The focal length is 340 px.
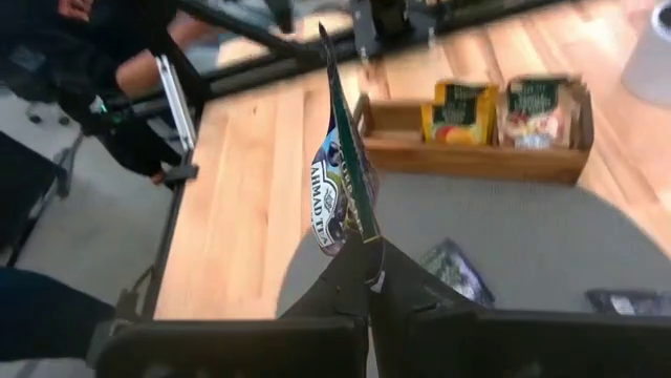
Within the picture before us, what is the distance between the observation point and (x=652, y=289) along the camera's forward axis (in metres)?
0.287

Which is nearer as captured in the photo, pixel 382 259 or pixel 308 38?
pixel 382 259

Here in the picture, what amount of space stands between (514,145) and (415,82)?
0.199m

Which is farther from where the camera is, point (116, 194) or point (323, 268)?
point (116, 194)

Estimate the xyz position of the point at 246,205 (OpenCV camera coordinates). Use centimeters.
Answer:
(-12.0, 2.0, 47.4)

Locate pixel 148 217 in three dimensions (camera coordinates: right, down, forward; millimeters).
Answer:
(-929, 135, 1701)

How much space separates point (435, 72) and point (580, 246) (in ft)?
0.994

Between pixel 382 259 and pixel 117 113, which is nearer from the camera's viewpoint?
pixel 382 259

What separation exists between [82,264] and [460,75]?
1.930 meters

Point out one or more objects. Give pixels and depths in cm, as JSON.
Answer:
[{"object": "dark blue-green tea sachet", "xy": [341, 172], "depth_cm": 12.4}, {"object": "wooden tray", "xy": [472, 158], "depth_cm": 36.5}]

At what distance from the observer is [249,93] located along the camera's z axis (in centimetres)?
61.3

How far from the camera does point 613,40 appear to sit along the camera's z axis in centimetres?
43.9

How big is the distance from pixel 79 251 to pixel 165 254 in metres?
1.671

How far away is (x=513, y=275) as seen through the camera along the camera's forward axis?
1.066ft

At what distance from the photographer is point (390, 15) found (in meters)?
0.520

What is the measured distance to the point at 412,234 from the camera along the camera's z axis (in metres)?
0.377

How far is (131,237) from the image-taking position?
1.661m

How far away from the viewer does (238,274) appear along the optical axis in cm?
41.8
